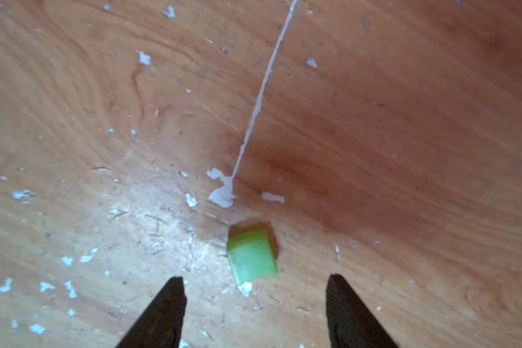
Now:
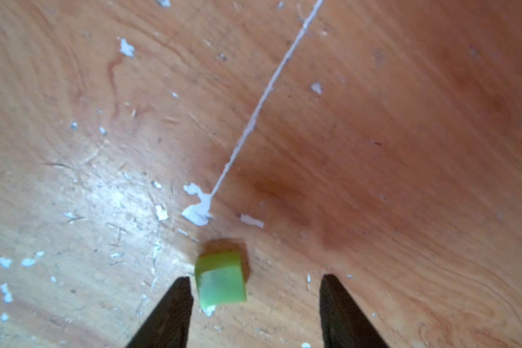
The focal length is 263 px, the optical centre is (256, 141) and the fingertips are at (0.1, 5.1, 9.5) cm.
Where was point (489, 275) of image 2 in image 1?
out of view
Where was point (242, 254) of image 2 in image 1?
[268, 231]
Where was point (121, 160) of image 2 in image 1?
[151, 156]
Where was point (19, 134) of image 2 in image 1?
[69, 146]
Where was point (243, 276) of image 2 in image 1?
[272, 253]
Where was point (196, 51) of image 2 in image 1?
[201, 49]
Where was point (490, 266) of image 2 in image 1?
out of view
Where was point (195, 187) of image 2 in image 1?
[217, 172]
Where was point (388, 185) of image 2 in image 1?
[399, 144]
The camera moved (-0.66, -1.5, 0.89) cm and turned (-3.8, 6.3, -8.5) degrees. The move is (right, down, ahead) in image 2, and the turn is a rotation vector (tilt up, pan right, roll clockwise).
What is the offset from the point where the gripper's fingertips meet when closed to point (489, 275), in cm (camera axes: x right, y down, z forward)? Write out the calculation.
In image 1: out of view, so can't triangulate
Depth by eye ≈ 12.3 cm
Right of the camera ≈ 10.9 cm
Down from the camera ≈ 5.9 cm
Offset = (right, down, depth) - fingertips = (10.9, 5.9, 12.3) - (0.1, 5.1, 9.5) = (10.8, 0.8, 2.8) cm
Between the fingers? no
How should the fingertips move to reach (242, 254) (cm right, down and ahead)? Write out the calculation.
In image 1: (268, 231)
Lens distortion: small
Corrected for the turn = (268, 231) rotated by (3.8, -6.3, 8.5) degrees = (227, 211)
Shift in y = 211 - 254 = -43 px
Pixels from centre = 211 - 141 = 70 px
Depth = (focal length · move down - pixels from centre · move ahead) / shift = (263 · (-1.5) - 70 · 0.89) / (-43) = (-394.5 - 62.3) / (-43) = -456.8 / (-43) = 10.6 cm
Right of the camera ≈ -0.6 cm
Down from the camera ≈ 4.3 cm
Offset = (right, down, depth) - fingertips = (-0.6, 4.3, 10.6) - (0.1, 5.1, 9.5) = (-0.7, -0.8, 1.1) cm
Between the fingers? maybe
